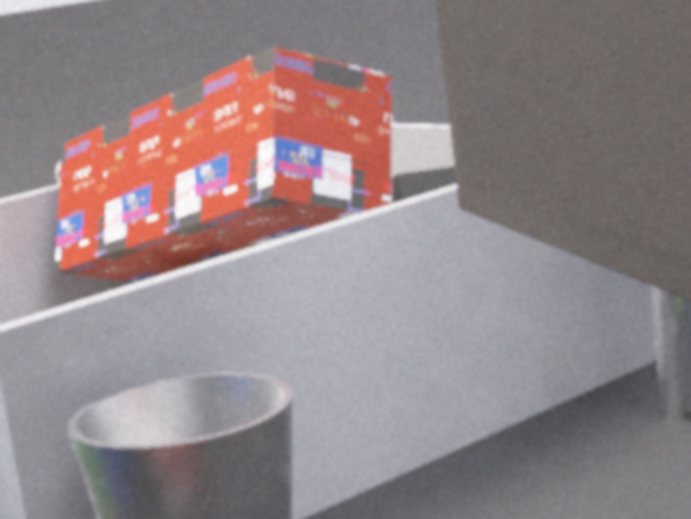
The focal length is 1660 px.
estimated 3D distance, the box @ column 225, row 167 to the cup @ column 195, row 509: 9.4 inches
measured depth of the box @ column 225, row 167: 30.2 inches
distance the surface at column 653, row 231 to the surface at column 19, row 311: 21.3 inches
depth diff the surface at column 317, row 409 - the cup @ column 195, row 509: 5.8 inches
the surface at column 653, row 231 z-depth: 16.8 inches
